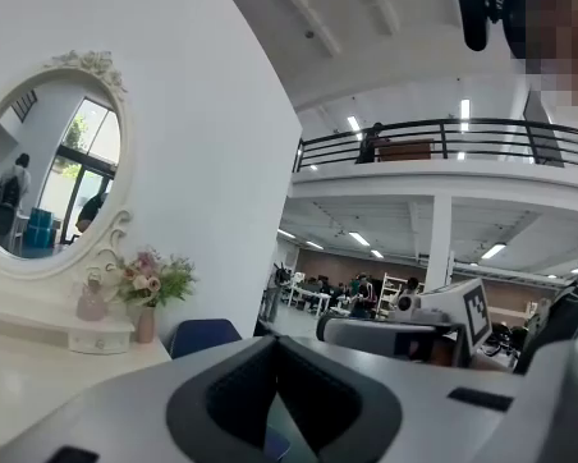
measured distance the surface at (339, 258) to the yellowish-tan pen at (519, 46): not in this picture
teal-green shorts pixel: not in the image
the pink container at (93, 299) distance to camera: 384mm
